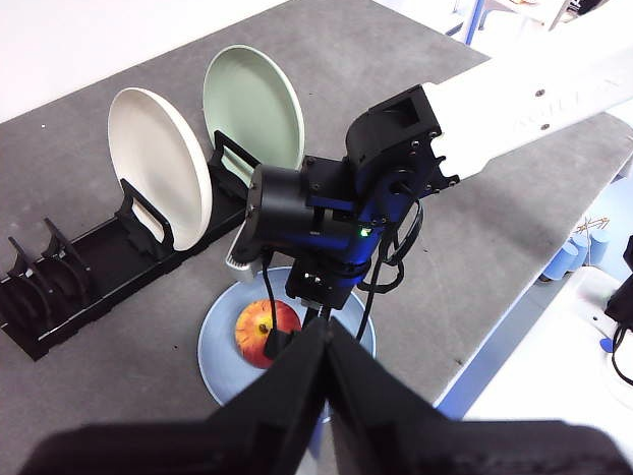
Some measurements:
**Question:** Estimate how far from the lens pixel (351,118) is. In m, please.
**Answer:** 0.811m

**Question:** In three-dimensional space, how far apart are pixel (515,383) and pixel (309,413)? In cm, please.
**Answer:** 50.7cm

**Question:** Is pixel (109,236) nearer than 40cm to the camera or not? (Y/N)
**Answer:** N

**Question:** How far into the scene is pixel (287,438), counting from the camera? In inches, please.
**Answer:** 2.9in

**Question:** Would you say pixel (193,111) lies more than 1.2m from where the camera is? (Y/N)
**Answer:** N

